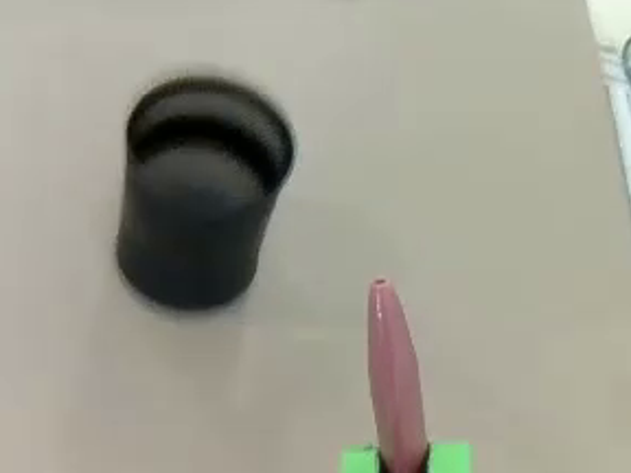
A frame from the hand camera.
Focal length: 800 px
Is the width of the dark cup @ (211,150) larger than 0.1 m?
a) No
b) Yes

a) No

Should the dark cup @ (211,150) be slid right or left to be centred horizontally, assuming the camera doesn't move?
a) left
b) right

b) right

